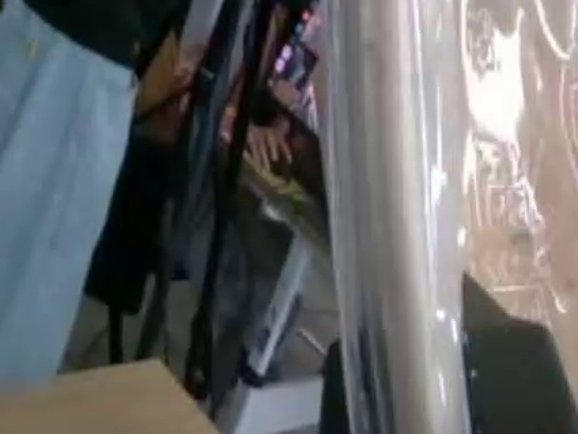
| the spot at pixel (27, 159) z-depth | 80cm |
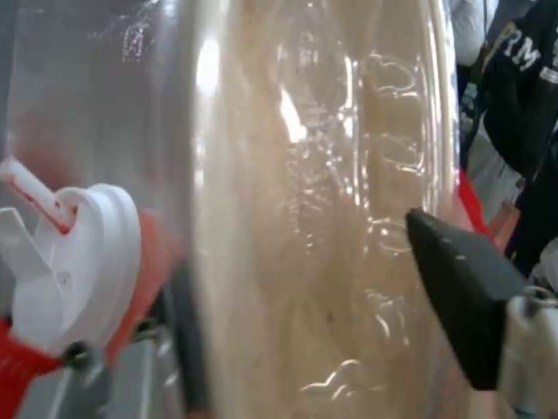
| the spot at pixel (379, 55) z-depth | 17cm |
